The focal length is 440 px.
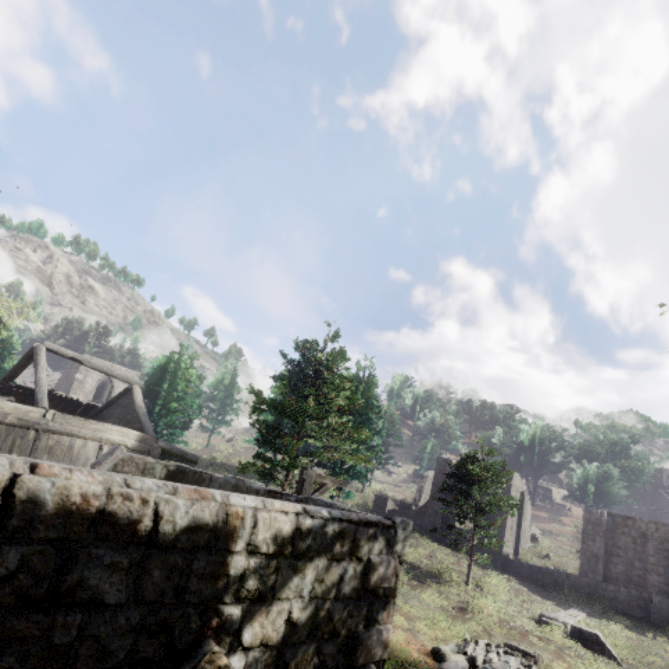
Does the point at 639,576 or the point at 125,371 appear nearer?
the point at 639,576

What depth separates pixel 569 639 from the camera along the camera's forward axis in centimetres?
1877

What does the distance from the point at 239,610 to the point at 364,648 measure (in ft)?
6.92

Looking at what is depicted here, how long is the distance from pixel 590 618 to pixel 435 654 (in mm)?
16309

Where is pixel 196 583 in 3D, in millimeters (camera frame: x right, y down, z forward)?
(-1150, 2097, 3613)

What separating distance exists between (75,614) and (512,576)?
31862mm

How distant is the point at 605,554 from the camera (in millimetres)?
27153

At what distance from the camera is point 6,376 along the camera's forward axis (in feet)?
74.0

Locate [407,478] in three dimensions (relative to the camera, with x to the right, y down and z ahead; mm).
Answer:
(11567, 23083, 68465)

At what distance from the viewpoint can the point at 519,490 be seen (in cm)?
3496

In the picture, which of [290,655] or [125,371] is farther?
[125,371]

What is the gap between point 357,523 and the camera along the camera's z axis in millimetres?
5195

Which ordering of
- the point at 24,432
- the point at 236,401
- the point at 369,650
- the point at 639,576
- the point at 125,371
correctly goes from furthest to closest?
the point at 236,401
the point at 125,371
the point at 639,576
the point at 24,432
the point at 369,650

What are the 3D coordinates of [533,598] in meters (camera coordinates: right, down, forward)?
(11.28, 15.07, 23.78)

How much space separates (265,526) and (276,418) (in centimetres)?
3403

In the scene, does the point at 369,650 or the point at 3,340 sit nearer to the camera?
the point at 369,650

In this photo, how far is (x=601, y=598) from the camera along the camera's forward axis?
2614 centimetres

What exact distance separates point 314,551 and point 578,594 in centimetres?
2960

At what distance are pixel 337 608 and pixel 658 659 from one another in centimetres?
2359

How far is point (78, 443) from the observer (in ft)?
59.5

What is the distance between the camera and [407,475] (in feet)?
227

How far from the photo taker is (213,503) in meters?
3.78

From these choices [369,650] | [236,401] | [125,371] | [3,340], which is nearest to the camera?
[369,650]
